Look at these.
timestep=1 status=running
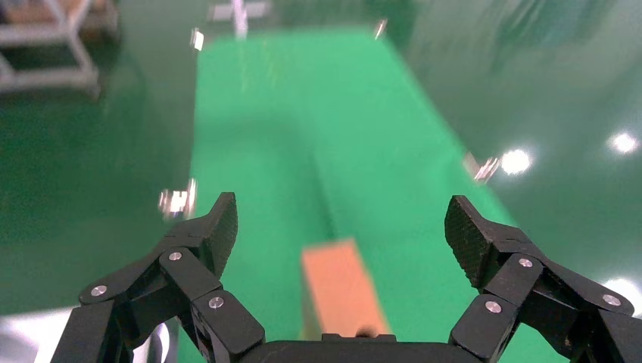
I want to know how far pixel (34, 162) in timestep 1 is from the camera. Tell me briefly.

Its depth is about 1.38 m.

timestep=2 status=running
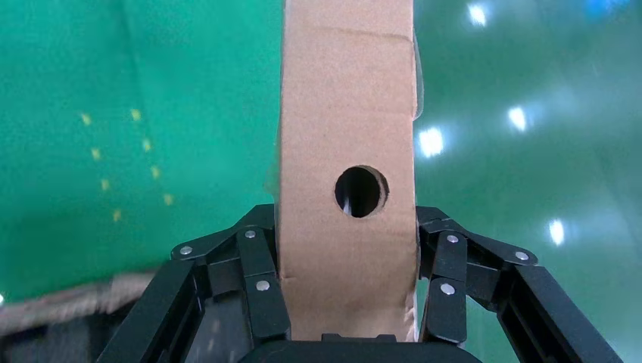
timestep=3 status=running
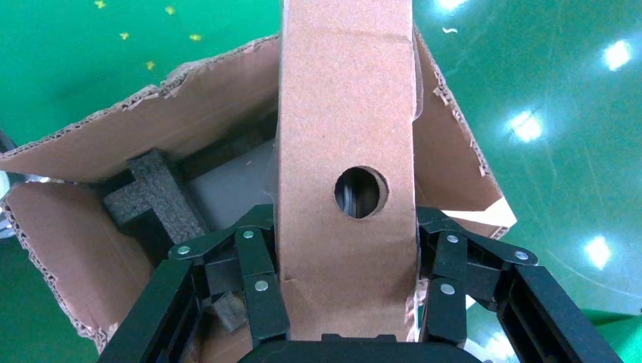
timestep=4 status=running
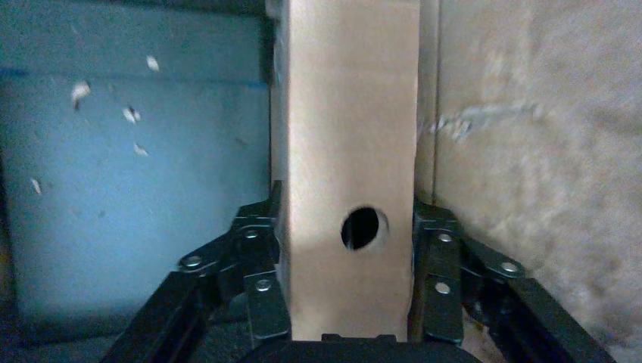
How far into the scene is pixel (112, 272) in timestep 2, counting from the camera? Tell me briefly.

Around 0.50 m.

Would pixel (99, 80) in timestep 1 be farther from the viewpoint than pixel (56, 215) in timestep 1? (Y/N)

Y.

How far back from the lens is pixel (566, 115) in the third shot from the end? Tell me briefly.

Roughly 0.83 m.

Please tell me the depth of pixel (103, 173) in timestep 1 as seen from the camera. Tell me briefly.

About 1.33 m from the camera.

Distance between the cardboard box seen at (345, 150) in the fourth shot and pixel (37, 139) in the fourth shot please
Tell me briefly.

Approximately 0.20 m.

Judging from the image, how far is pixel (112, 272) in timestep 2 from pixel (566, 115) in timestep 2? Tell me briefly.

It's about 1.05 m.

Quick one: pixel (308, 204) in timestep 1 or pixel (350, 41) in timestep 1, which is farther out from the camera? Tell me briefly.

Probably pixel (350, 41) in timestep 1.

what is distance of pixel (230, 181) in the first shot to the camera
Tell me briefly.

It's about 0.67 m away.

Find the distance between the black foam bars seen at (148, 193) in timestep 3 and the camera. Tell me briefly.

0.42 m, roughly.

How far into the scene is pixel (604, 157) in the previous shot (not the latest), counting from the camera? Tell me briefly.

I'd estimate 0.68 m.

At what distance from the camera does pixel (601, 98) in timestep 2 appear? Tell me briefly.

0.89 m, roughly.

